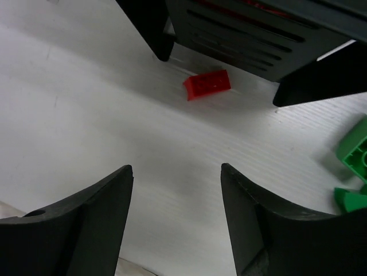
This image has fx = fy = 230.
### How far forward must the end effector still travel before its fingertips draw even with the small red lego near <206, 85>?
6.4 centimetres

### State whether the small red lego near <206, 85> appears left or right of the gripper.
right

